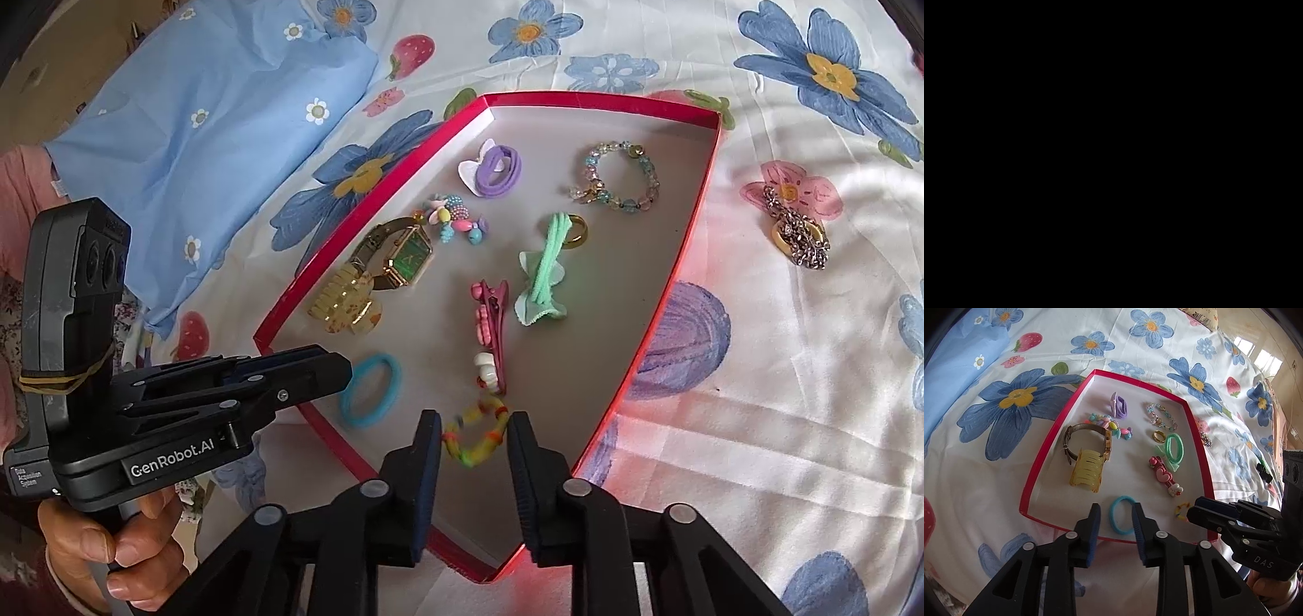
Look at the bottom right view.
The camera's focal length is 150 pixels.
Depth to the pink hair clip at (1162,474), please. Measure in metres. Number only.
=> 0.173
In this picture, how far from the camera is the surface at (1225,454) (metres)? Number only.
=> 0.281
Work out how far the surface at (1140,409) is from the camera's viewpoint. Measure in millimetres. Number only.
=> 249
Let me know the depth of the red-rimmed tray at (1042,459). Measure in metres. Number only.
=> 0.136
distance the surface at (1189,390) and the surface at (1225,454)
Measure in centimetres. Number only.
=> 27.1
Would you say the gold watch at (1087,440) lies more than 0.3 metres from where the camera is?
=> no
